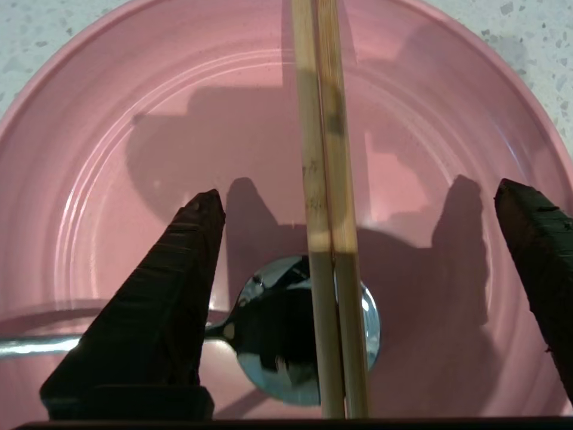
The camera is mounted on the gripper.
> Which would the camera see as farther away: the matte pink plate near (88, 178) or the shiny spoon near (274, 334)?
the matte pink plate
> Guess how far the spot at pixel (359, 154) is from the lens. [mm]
148 mm
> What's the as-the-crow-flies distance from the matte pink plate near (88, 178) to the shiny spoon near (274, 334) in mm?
90 mm
